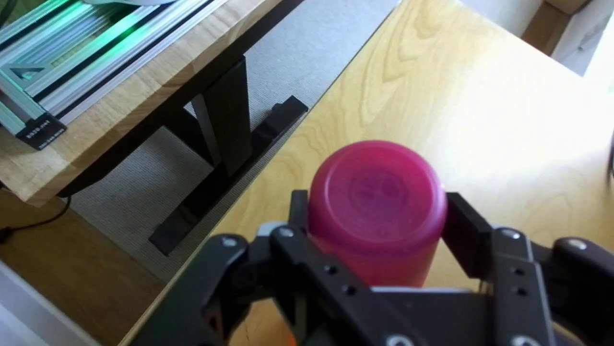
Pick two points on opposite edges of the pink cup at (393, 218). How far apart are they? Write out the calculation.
True span ≈ 5.7 cm
Opposite edges: (311, 190), (440, 234)
Span in the image = √((440 - 311)² + (234 - 190)²) = 136 px
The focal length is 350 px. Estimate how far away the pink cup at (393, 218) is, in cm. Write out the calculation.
Depth = focal length · true span / span in the image = 350 · 5.7 / 136 = 14.7 cm
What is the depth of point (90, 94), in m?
0.400
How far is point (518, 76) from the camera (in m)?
0.464
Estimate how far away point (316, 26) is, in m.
1.402
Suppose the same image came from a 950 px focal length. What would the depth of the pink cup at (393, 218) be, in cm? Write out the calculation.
Depth = focal length · true span / span in the image = 950 · 5.7 / 136 = 39.8 cm
